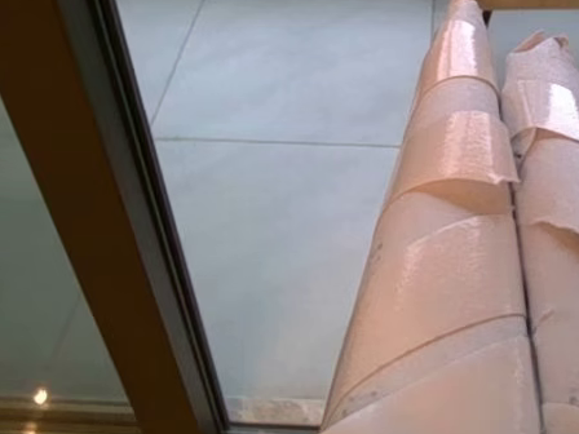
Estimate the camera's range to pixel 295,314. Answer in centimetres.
147.2 cm
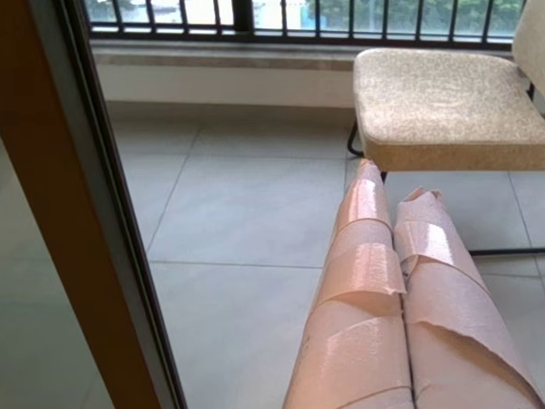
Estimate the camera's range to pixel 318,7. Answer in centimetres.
220.5 cm
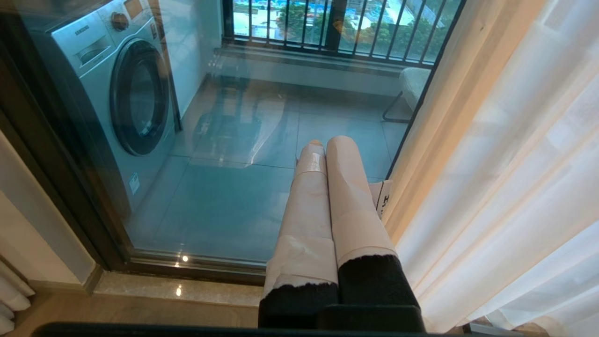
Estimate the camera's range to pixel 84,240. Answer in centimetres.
97.6 cm
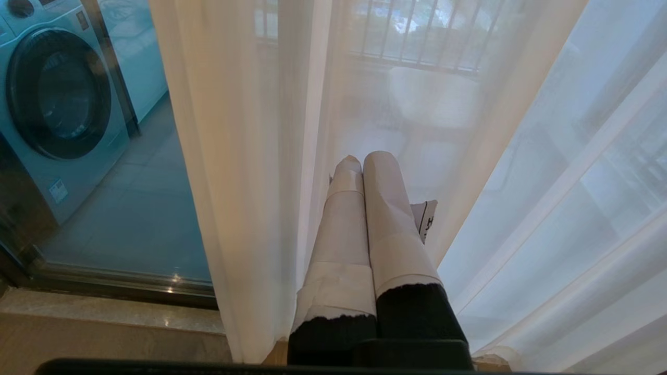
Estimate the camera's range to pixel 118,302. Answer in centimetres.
110.3 cm
